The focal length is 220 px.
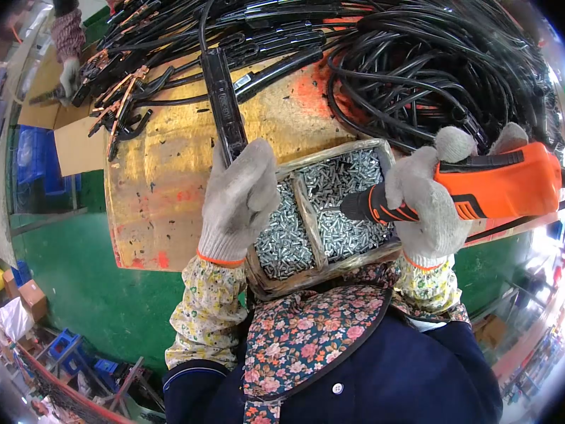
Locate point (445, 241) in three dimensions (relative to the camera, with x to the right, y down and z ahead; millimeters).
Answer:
(119, 21, 126)

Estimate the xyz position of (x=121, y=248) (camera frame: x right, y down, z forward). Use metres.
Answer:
(-0.305, 0.069, 0.327)

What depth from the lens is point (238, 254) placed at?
0.250 m

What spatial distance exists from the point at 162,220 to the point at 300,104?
0.292 m

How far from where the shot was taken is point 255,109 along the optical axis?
30.4 cm

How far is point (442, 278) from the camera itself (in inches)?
7.83

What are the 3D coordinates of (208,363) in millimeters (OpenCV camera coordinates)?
(-95, 195, 221)

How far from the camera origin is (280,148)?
0.318 metres

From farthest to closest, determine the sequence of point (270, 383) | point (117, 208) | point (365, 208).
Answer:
point (117, 208)
point (365, 208)
point (270, 383)

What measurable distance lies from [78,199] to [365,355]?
1.711 metres

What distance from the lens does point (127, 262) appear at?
33.2 centimetres

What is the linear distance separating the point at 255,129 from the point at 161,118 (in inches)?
6.40

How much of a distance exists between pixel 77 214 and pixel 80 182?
0.242 m

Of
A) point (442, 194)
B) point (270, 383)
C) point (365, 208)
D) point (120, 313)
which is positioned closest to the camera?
point (442, 194)

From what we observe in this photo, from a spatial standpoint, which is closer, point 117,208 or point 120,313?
point 117,208

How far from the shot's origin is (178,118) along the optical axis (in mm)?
300

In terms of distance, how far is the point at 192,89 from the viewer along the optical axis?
0.954ft

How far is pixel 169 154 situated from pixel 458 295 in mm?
499

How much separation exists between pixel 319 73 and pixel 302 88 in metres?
0.043

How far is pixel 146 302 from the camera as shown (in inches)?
44.66

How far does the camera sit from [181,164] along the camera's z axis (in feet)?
1.030

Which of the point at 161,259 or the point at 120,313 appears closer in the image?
the point at 161,259

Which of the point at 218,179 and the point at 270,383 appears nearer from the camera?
the point at 270,383
